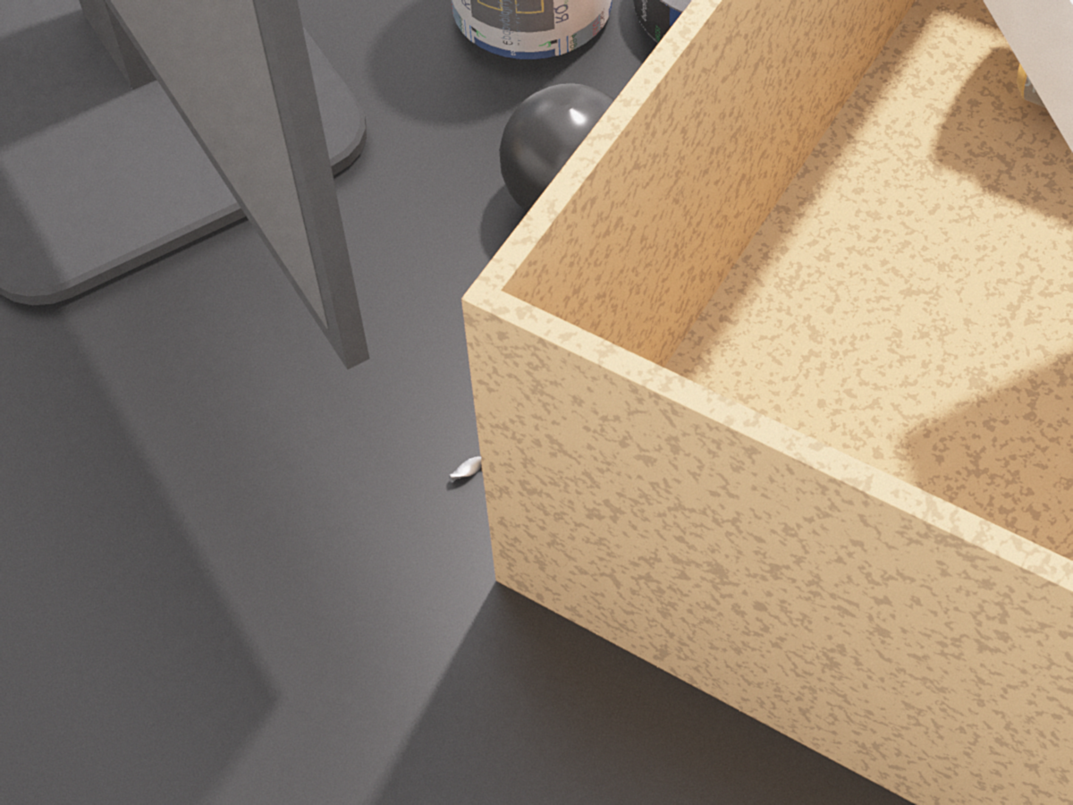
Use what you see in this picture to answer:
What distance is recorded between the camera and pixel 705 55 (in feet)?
1.901

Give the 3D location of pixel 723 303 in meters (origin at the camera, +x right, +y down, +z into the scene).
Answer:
(0.074, -0.039, 0.712)

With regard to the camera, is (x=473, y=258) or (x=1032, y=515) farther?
(x=473, y=258)

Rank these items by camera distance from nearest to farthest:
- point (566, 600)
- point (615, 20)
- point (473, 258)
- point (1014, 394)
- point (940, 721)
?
point (940, 721) < point (566, 600) < point (1014, 394) < point (473, 258) < point (615, 20)

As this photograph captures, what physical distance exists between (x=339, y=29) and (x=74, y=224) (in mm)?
153

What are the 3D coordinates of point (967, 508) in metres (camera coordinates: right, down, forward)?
(0.157, 0.038, 0.658)

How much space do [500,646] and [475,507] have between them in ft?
0.188

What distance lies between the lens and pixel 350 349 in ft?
1.853

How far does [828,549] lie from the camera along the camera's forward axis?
1.654 feet

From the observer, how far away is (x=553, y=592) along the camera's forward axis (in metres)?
0.632

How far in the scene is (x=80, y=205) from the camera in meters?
0.743

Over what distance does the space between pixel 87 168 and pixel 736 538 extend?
1.181 ft

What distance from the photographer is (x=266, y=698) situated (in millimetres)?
631

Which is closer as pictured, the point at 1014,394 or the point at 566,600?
the point at 566,600

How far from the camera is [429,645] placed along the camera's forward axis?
639mm

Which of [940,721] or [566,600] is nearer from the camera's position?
[940,721]

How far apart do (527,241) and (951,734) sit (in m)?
0.197

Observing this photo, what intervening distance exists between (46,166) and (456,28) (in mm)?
188

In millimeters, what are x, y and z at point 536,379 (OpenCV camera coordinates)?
(0, -7, 522)

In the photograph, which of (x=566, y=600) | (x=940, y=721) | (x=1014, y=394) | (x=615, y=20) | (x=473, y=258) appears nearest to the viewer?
(x=940, y=721)

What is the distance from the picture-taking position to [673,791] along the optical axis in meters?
0.607

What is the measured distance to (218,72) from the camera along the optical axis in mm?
532

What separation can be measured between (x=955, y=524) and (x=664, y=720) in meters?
0.185
